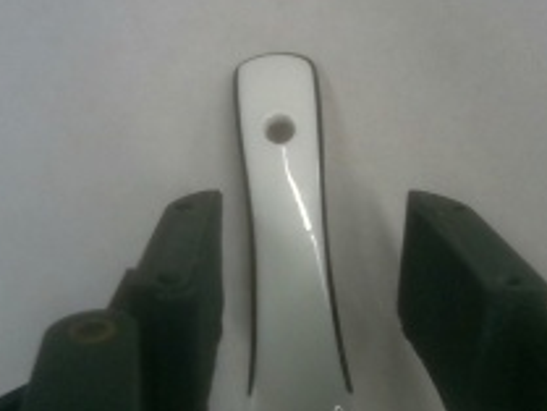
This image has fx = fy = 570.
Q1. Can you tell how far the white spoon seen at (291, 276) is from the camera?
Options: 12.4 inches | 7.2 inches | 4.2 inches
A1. 4.2 inches

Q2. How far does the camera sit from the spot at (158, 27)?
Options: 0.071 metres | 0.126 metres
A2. 0.126 metres

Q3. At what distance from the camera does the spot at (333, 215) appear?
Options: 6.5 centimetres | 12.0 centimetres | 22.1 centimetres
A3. 12.0 centimetres

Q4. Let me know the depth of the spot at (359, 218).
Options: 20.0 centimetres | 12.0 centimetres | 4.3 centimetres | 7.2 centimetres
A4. 12.0 centimetres

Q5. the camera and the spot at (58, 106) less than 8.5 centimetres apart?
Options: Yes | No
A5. No

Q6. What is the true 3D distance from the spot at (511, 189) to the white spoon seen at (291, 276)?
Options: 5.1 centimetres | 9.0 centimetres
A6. 5.1 centimetres

